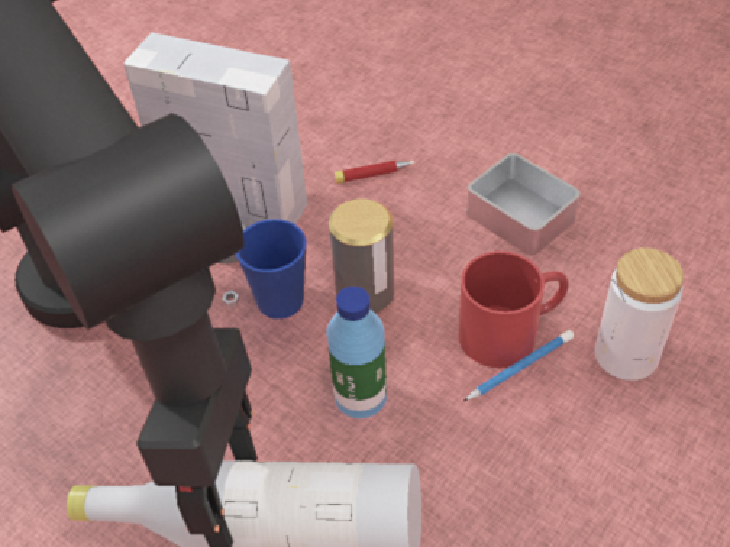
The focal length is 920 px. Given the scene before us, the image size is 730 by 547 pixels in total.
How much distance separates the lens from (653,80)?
1.256 m

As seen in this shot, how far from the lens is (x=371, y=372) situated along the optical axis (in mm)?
872

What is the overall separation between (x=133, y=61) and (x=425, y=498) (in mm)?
544

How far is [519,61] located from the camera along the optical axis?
1.296 meters

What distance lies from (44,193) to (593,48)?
0.965 metres

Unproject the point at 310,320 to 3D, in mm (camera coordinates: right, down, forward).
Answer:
(-60, 52, 1011)

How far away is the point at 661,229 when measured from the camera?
107.8 cm

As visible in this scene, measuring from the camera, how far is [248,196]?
1.060 m

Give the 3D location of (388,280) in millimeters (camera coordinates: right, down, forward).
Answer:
(25, 7, 984)

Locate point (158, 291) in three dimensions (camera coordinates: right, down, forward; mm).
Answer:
(-131, 12, 580)

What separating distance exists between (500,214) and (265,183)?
0.885ft

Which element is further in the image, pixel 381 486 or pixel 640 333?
pixel 640 333

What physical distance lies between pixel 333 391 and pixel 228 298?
18.8cm

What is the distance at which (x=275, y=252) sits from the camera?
3.322 feet

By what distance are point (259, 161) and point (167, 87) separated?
0.417 ft

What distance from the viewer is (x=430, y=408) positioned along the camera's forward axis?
932mm

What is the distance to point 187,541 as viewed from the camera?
750mm

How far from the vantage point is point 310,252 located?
107.7cm

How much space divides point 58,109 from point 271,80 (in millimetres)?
388
